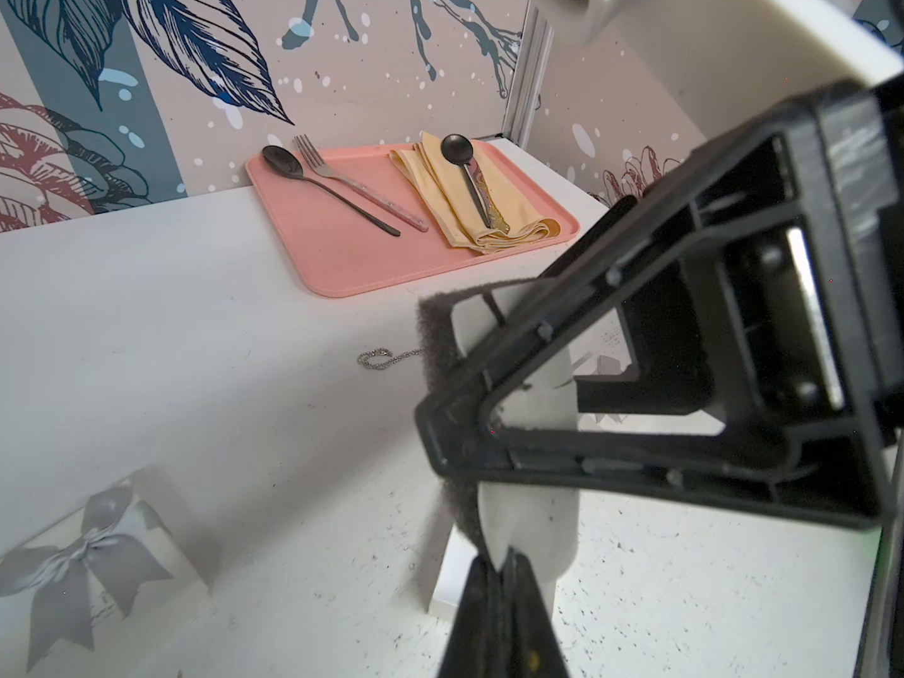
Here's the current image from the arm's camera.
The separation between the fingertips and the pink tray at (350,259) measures 42 cm.
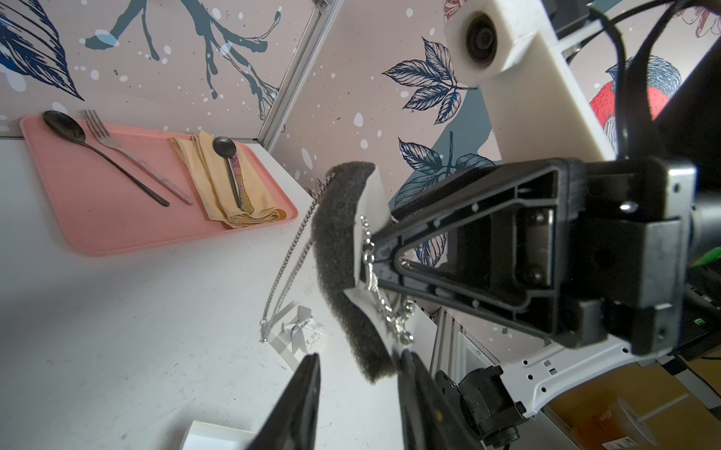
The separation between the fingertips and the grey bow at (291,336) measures 32 cm.
